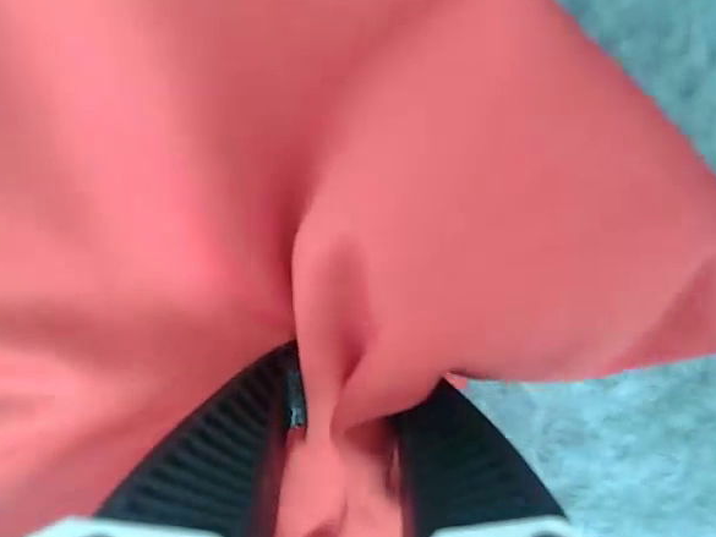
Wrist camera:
Question: The point at (x=510, y=372) and the point at (x=612, y=399): distance? Use inches.
Answer: The segment joining the point at (x=510, y=372) and the point at (x=612, y=399) has a length of 1.3 in.

Question: At what distance from the camera does the point at (x=510, y=372) appear? Use inches.
Answer: The camera's distance to the point at (x=510, y=372) comes out to 4.7 in.

Question: When you look at this photo, can you tell me which of the two, the point at (x=612, y=399) or the point at (x=531, y=215), is positioned farther away from the camera that took it?
Answer: Between the point at (x=612, y=399) and the point at (x=531, y=215), the greater distance from the camera belongs to the point at (x=612, y=399).

Question: Taking 1.7 in as the threshold, is the point at (x=473, y=69) beyond it from the camera? Reply YES or NO.
Answer: YES

Question: The point at (x=608, y=187) closer than 5.9 in to the lens? Reply YES or NO.
Answer: YES

